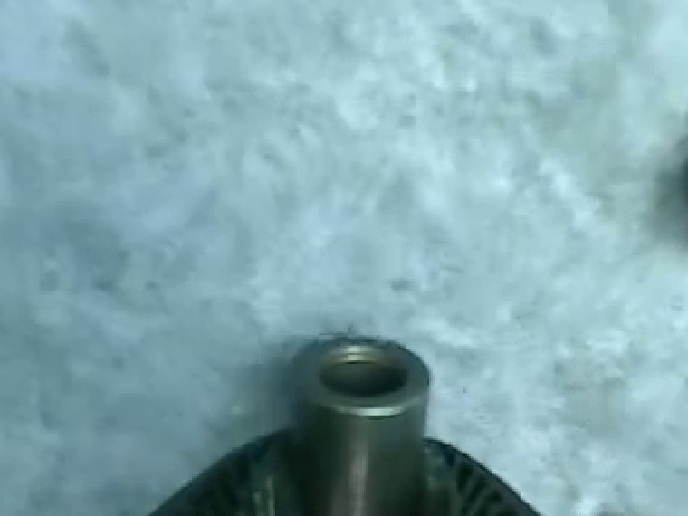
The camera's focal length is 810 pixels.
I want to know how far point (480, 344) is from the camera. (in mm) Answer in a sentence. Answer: Point (480, 344) appears at a camera distance of 116mm.
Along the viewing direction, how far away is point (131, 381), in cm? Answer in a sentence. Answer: Measured from the camera, point (131, 381) is 12.3cm away.
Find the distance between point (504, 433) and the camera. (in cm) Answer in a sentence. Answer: Seen from the camera, point (504, 433) lies at a depth of 12.2cm.
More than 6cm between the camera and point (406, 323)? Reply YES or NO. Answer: YES.
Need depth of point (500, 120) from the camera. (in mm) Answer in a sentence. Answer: The distance between the lens and point (500, 120) is 102mm.
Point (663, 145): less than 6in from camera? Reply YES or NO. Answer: YES.
